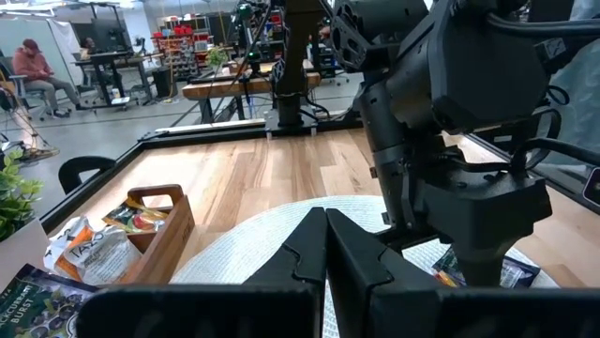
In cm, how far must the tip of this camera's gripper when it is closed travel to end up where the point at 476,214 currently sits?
9.6

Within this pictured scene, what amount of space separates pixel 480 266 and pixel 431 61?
121 millimetres

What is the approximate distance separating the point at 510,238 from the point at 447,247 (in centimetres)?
17.8

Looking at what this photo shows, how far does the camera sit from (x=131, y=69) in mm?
4305

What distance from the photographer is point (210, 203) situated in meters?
0.473

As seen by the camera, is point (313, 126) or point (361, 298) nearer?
point (361, 298)

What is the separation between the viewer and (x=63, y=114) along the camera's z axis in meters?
4.311

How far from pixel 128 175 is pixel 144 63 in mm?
4273

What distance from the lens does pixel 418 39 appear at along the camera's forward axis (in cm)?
17.2

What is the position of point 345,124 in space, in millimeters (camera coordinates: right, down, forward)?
(107, -119, 756)

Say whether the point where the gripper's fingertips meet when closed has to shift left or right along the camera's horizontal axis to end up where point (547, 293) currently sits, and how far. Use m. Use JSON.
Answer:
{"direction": "right", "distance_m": 0.018}

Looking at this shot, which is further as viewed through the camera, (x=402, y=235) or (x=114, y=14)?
(x=114, y=14)

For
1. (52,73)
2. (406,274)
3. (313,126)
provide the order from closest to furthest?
1. (406,274)
2. (313,126)
3. (52,73)

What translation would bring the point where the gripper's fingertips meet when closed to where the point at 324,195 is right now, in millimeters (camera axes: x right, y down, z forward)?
(24, 16, 352)

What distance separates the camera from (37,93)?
3.865 metres

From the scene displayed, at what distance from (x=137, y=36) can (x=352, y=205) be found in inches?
185.90

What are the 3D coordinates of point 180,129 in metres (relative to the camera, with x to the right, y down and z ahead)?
(-0.335, -0.119, 0.833)

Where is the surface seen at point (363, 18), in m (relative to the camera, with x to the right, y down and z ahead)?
(0.045, -0.114, 0.224)

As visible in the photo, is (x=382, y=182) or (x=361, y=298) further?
(x=382, y=182)

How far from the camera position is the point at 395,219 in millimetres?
230

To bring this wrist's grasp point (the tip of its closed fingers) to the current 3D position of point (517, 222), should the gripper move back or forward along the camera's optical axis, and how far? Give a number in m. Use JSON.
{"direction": "forward", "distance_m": 0.051}

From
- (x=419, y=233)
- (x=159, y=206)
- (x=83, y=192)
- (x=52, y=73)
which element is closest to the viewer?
(x=419, y=233)

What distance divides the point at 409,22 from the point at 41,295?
13.50 inches

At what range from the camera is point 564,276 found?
0.917ft

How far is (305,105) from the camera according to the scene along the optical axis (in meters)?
0.824

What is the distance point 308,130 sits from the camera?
0.744 m
